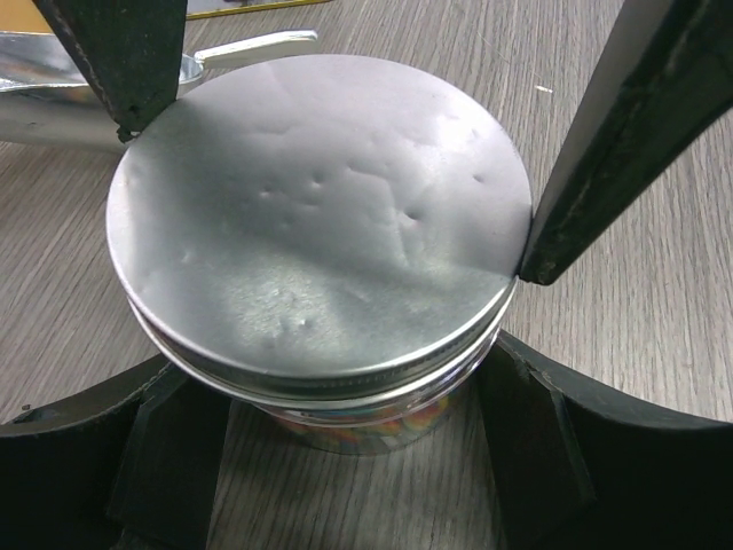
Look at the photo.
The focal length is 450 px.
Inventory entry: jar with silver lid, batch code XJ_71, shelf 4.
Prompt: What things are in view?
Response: Lidded jar, metal pan-like item, wood-grain surface, black gripper parts

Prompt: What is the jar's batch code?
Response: XJ_71

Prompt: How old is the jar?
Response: I can't tell the jar's age from a photo.

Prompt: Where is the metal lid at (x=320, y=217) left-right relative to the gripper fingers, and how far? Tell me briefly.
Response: Just about 0.005 meters to the left.

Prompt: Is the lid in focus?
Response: Yes, fairly sharp

